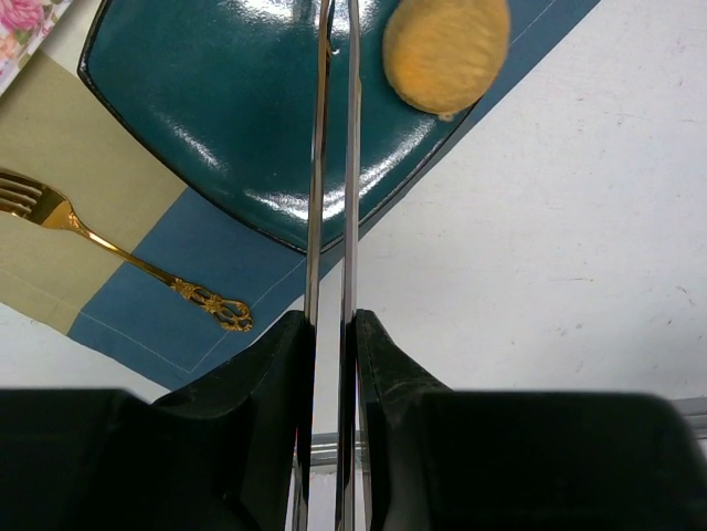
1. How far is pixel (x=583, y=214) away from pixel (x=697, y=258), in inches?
5.4 inches.
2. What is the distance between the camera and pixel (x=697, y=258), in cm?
38.3 centimetres.
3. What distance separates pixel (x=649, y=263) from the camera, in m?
0.375 metres.
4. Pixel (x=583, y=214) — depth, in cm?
34.0 centimetres.
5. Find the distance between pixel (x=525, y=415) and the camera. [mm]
33 millimetres.
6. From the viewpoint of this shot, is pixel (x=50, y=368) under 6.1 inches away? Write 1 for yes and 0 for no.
0
